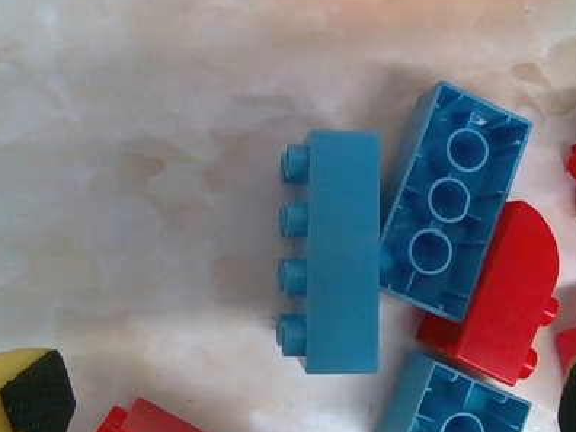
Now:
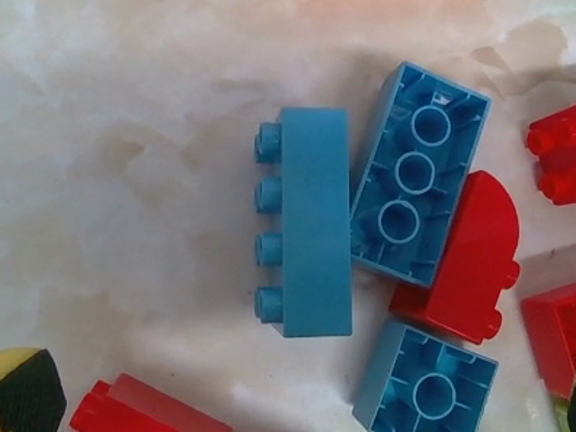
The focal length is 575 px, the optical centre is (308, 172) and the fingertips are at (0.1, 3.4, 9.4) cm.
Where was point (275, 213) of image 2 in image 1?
[300, 237]
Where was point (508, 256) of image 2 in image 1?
[546, 291]
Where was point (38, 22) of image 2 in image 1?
[60, 31]
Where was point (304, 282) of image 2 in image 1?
[329, 314]
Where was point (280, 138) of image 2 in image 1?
[307, 162]
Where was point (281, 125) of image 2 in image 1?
[309, 148]
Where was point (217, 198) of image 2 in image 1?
[240, 218]
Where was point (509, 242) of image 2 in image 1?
[548, 276]
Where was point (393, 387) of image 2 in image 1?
[419, 424]
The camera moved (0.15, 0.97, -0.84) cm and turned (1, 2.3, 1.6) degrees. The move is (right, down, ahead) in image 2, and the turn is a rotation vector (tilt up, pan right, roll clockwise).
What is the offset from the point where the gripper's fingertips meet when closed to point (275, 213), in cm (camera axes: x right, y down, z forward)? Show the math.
In image 1: (300, 237)
Lens distortion: small
Corrected for the turn = (300, 237) rotated by (-1, -2.3, -1.6) degrees = (279, 248)
Shift in y = 248 − 213 = 35 px
Pixels from centre = 248 − 172 = 76 px
Depth = (focal length × move down − pixels from centre × move ahead) ÷ shift = (575 × 0.97 − 76 × (-0.84)) ÷ 35 = (557.75 − (-63.84)) ÷ 35 = 621.59 ÷ 35 = 17.8 cm
Right of the camera = (x − centre x) × depth ÷ focal length = (275 − 308) × 17.8 ÷ 575 = -1.0 cm
Down from the camera = (y − centre y) × depth ÷ focal length = (213 − 172) × 17.8 ÷ 575 = 1.3 cm
Offset = (right, down, depth) − fingertips = (-1.0, 1.3, 17.8) − (0.1, 3.4, 9.4) = (-1.1, -2.1, 8.4) cm
Between the fingers? no
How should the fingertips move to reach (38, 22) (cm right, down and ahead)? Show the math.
In image 1: (60, 31)
Lens distortion: small
Corrected for the turn = (60, 31) rotated by (-1, -2.3, -1.6) degrees = (29, 46)
Shift in y = 46 − 22 = 24 px
Pixels from centre = 46 − 172 = -126 px
Depth = (focal length × move down − pixels from centre × move ahead) ÷ shift = (575 × 0.97 − (-126) × (-0.84)) ÷ 24 = (557.75 − 105.84) ÷ 24 = 451.91 ÷ 24 = 18.8 cm
Right of the camera = (x − centre x) × depth ÷ focal length = (38 − 308) × 18.8 ÷ 575 = -8.8 cm
Down from the camera = (y − centre y) × depth ÷ focal length = (22 − 172) × 18.8 ÷ 575 = -4.9 cm
Offset = (right, down, depth) − fingertips = (-8.8, -4.9, 18.8) − (0.1, 3.4, 9.4) = (-8.9, -8.3, 9.4) cm
Between the fingers? no
